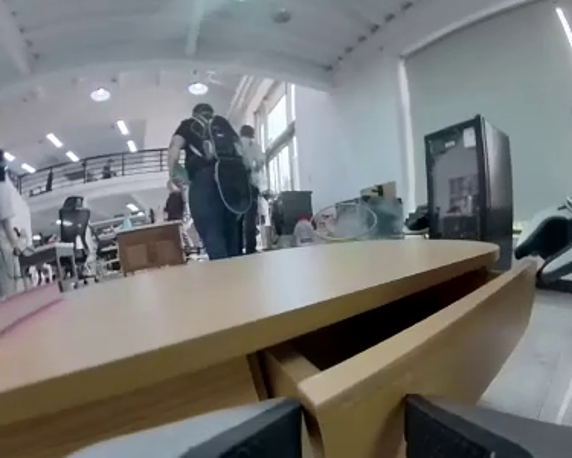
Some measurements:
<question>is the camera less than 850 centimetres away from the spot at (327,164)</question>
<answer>yes</answer>
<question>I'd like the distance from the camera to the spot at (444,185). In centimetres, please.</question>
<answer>~112.7 centimetres</answer>
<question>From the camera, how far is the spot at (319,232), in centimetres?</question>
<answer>~262.5 centimetres</answer>
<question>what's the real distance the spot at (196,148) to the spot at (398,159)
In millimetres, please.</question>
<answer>~1966 millimetres</answer>
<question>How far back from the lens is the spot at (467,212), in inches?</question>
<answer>~39.1 inches</answer>
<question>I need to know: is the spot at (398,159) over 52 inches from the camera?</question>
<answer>yes</answer>
